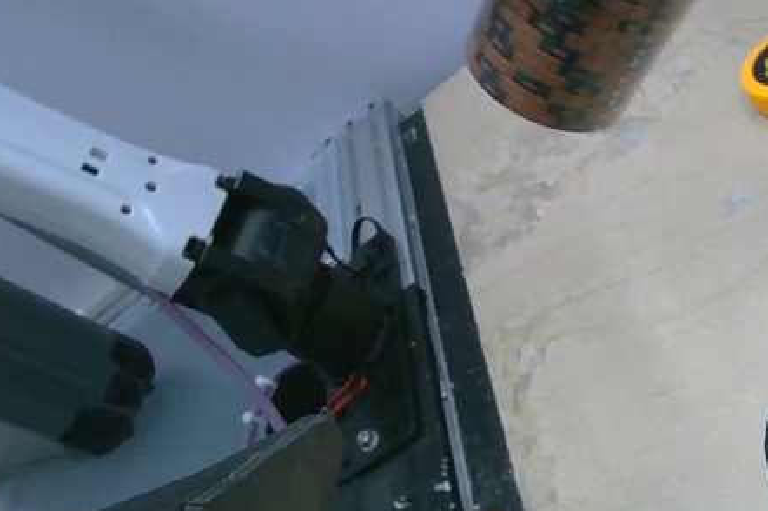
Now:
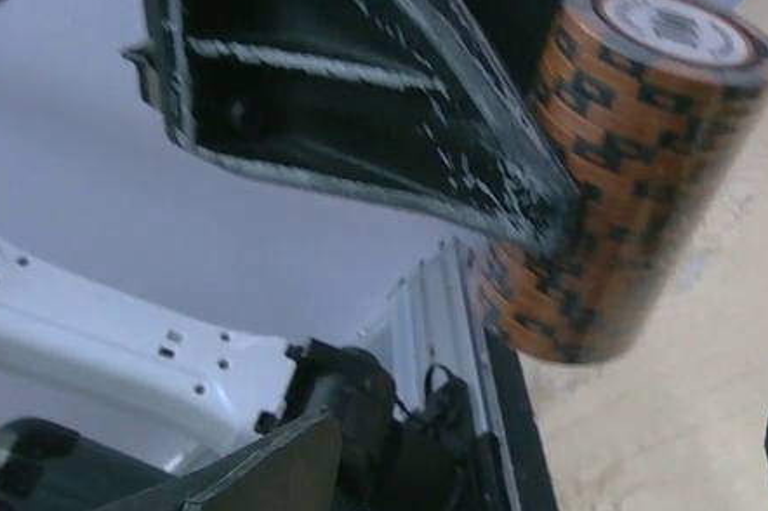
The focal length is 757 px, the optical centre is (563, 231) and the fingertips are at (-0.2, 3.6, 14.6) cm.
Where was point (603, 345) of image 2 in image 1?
[592, 110]
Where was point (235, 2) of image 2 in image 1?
out of view
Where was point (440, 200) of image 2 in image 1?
out of view
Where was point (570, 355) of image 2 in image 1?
[561, 118]
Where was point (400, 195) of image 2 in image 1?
out of view
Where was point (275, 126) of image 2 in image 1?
out of view
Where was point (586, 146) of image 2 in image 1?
out of view
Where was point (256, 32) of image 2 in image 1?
out of view
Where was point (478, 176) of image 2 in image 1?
out of view
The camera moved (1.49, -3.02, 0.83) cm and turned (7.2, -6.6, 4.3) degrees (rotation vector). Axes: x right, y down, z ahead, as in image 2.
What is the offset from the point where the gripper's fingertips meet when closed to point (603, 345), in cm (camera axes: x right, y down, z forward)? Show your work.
In image 1: (592, 110)
Lens distortion: small
Corrected for the turn = (592, 110) rotated by (-7.2, 6.6, -4.3) degrees = (674, 200)
Disparity in y = 200 - 345 = -145 px
Pixels from centre = 200 - 231 = -31 px
Depth = (focal length * move down - pixels from centre * move ahead) / disparity = (757 * (-3.02) - (-31) * 0.83) / (-145) = (-2286.14 - (-25.73)) / (-145) = -2260.41 / (-145) = 15.6 cm
Right of the camera = (x - centre x) * depth / focal length = (603 - 563) * 15.6 / 757 = 0.8 cm
Down from the camera = (y - centre y) * depth / focal length = (345 - 231) * 15.6 / 757 = 2.3 cm
From the fingertips = (right, down, depth) - fingertips = (0.8, 2.3, 15.6) - (-0.2, 3.6, 14.6) = (1.0, -1.3, 1.0) cm
Between the fingers? no
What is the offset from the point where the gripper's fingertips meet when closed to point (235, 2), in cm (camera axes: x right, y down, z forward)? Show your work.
In image 1: out of view, so can't triangulate
Depth by eye: about 14.3 cm
Right of the camera = (x - centre x) * depth / focal length = (235 - 563) * 14.3 / 757 = -6.2 cm
Down from the camera = (y - centre y) * depth / focal length = (2 - 231) * 14.3 / 757 = -4.3 cm
From the fingertips = (right, down, depth) - fingertips = (-6.2, -4.3, 14.3) - (-0.2, 3.6, 14.6) = (-6.0, -7.9, -0.3) cm
Between the fingers? no
